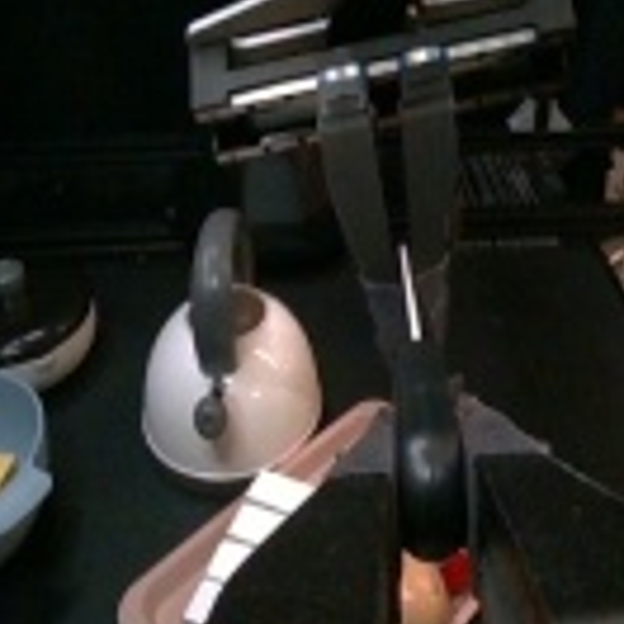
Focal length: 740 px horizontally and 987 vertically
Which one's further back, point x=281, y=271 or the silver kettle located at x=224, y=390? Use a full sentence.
Of point x=281, y=271 and the silver kettle located at x=224, y=390, the one sitting further away is point x=281, y=271.
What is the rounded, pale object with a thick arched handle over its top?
Kettle
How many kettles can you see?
One kettle
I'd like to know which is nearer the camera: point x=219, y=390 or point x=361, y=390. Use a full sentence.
Out of point x=219, y=390 and point x=361, y=390, closest to the camera is point x=219, y=390.
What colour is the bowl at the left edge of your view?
Greyish blue
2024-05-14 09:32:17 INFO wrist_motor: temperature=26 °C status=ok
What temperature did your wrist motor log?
26 °C
